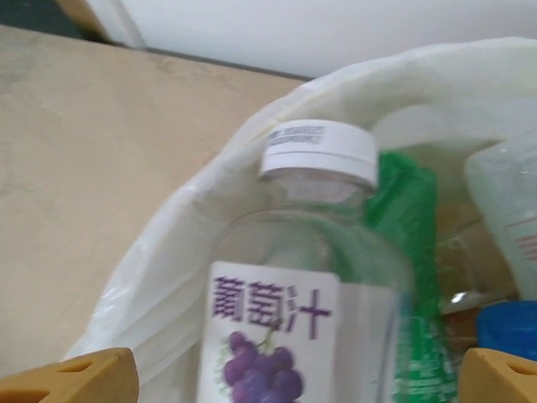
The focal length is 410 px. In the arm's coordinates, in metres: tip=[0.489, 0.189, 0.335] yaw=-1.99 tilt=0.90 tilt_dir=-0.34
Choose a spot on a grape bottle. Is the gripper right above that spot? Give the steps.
Grape bottle: at (289, 337)
Going straight down, the gripper lands at: (307, 375)
Offset right in the image ~ -0.005 m
Offset up in the image ~ 0.011 m
Image right, in the arm's axes = (cos(yaw), sin(yaw)) = (cos(-1.99), sin(-1.99)) = (-0.407, -0.913)
Image up, in the arm's axes = (-sin(yaw), cos(yaw)) = (0.913, -0.407)
Move = offset right * image right + offset up * image up = -0.005 * (-0.407, -0.913) + 0.011 * (0.913, -0.407) = (0.012, 0.000) m
Goal = tip + move = (0.489, 0.189) + (0.012, 0.000) = (0.501, 0.189) m
Length of the move = sqrt(0.012**2 + 0.000**2) = 0.012 m
Lined up (within 0.02 m)? 0.012 < 0.02, so yes
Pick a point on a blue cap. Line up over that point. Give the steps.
Blue cap: at (525, 332)
Going straight down, the gripper lands at: (307, 375)
Offset right in the image ~ 0.075 m
Offset up in the image ~ 0.016 m
Image right, in the arm's axes = (cos(yaw), sin(yaw)) = (cos(-1.99), sin(-1.99)) = (-0.407, -0.913)
Image up, in the arm's axes = (-sin(yaw), cos(yaw)) = (0.913, -0.407)
Move = offset right * image right + offset up * image up = 0.075 * (-0.407, -0.913) + 0.016 * (0.913, -0.407) = (-0.016, -0.075) m
Goal = tip + move = (0.489, 0.189) + (-0.016, -0.075) = (0.473, 0.114) m
Length of the move = sqrt((-0.016)**2 + (-0.075)**2) = 0.077 m
Already lined up (within 0.02 m)? 0.077 >= 0.02, so no
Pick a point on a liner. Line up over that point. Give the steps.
Liner: at (169, 248)
Going straight down, the gripper lands at: (307, 375)
Offset right in the image ~ -0.044 m
Offset up in the image ~ 0.038 m
Image right, in the arm's axes = (cos(yaw), sin(yaw)) = (cos(-1.99), sin(-1.99)) = (-0.407, -0.913)
Image up, in the arm's axes = (-sin(yaw), cos(yaw)) = (0.913, -0.407)
Move = offset right * image right + offset up * image up = -0.044 * (-0.407, -0.913) + 0.038 * (0.913, -0.407) = (0.053, 0.025) m
Goal = tip + move = (0.489, 0.189) + (0.053, 0.025) = (0.542, 0.214) m
Length of the move = sqrt(0.053**2 + 0.025**2) = 0.059 m
Already lined up (within 0.02 m)? 0.059 >= 0.02, so no
